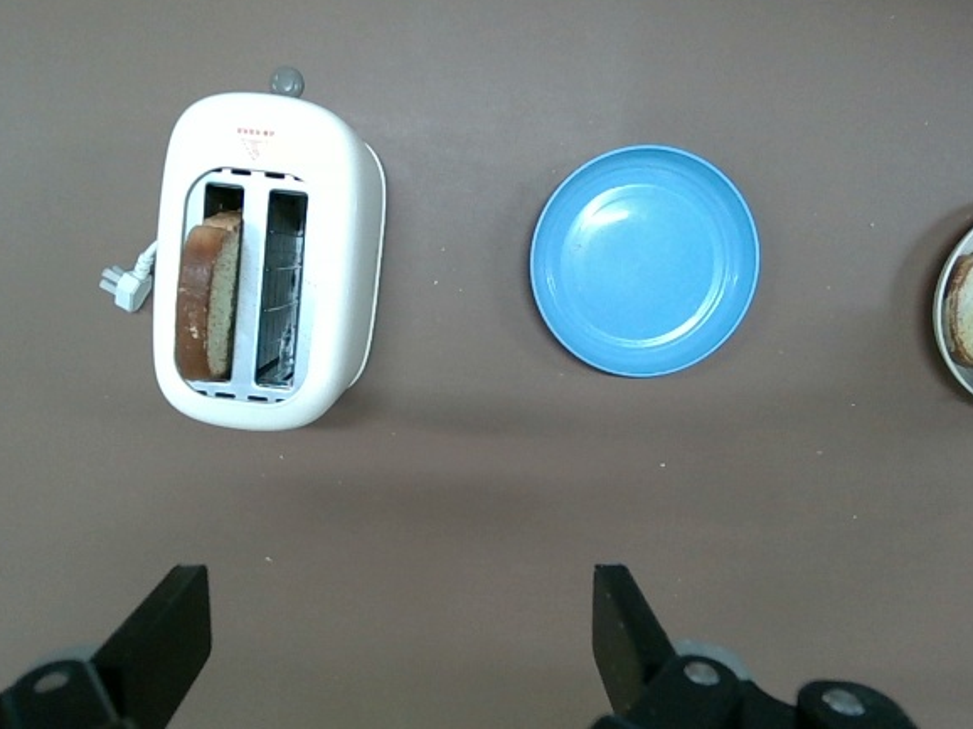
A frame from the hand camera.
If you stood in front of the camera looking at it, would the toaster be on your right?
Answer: yes
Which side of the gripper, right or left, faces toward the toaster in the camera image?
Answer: left
